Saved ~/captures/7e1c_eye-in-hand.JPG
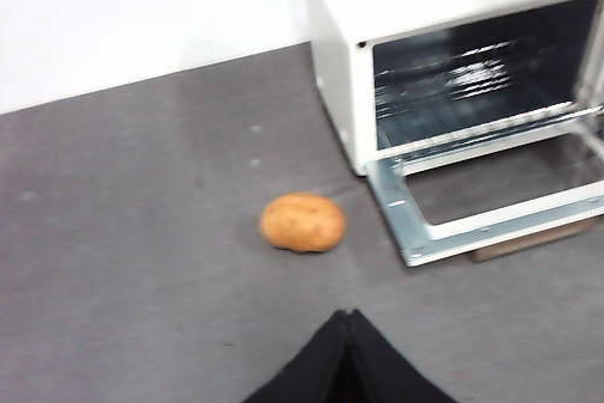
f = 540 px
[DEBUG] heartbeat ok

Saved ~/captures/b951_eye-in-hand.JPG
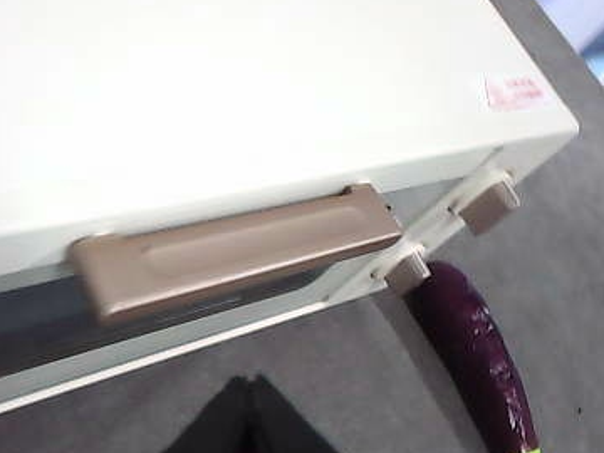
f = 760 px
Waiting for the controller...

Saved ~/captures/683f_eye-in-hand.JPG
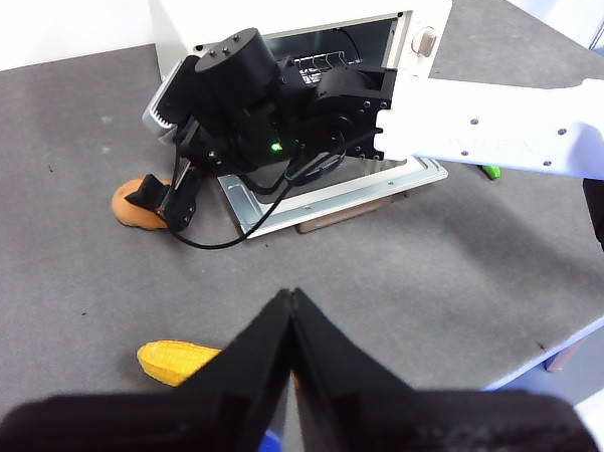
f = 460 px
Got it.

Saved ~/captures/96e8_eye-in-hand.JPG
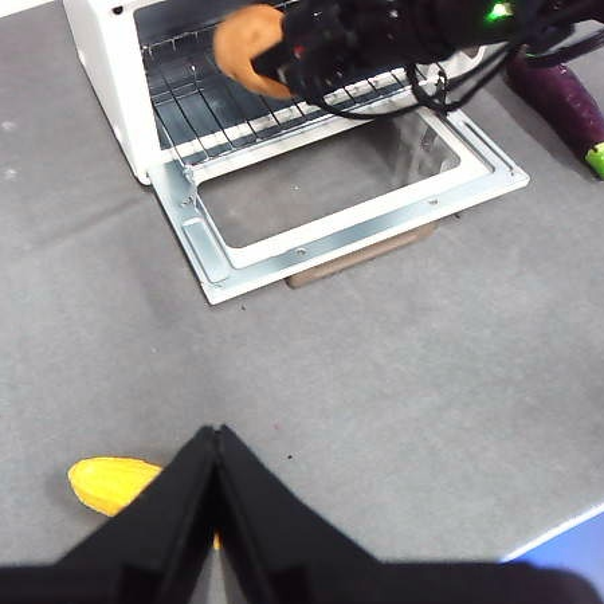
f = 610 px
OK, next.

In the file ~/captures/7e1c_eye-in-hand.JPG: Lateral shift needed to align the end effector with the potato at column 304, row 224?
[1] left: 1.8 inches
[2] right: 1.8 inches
1
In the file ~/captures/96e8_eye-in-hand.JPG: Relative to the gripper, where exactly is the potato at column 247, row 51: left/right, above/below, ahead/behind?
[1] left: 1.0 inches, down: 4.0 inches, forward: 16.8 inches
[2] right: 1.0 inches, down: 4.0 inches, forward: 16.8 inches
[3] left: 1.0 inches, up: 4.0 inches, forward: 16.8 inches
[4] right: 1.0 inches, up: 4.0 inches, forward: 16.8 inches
4
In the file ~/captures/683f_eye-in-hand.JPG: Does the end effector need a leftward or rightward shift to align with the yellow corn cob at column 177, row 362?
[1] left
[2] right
1
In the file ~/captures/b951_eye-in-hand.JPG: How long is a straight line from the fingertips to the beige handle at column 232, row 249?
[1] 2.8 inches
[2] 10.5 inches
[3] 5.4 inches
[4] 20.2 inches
3
